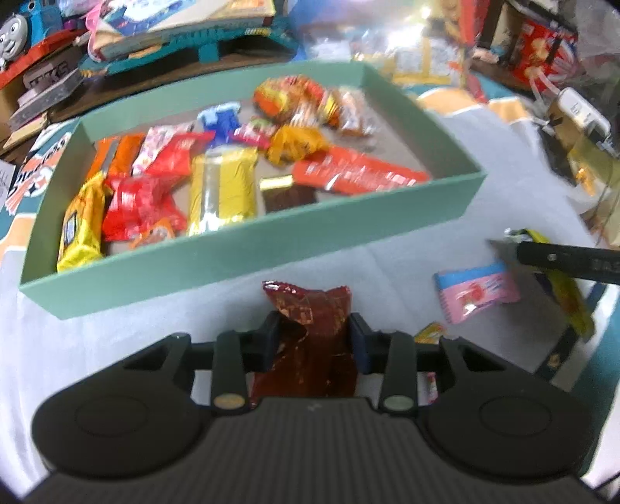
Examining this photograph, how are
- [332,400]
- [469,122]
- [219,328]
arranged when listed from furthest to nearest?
[469,122]
[219,328]
[332,400]

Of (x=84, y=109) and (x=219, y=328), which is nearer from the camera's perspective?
(x=219, y=328)

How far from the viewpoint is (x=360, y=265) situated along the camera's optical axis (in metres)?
0.212

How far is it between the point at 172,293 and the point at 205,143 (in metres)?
0.150

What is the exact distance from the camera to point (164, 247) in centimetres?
15.0

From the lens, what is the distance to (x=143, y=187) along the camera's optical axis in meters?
0.198

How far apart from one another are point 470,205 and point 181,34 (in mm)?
491

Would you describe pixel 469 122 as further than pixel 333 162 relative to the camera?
Yes

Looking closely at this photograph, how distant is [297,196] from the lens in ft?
0.773

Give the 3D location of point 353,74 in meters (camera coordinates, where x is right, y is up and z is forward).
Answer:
(0.054, 0.230, 0.330)

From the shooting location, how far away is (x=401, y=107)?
0.936 ft

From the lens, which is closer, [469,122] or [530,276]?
[530,276]

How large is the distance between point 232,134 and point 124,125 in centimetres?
15.9

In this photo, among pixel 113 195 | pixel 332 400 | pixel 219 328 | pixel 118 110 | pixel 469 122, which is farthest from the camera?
pixel 469 122

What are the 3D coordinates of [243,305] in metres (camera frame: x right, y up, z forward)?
(-0.047, -0.039, 0.191)

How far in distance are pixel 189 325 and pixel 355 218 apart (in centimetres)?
13.4

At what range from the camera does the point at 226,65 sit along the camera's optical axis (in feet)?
1.316

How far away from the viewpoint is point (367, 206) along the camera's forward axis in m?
0.184

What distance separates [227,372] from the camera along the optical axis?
7.4 cm

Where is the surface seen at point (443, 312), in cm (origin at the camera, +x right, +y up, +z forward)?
(9.7, -4.7, 19.3)

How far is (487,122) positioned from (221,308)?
0.440 m

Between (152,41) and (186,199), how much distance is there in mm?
344

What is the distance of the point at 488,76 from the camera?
528mm
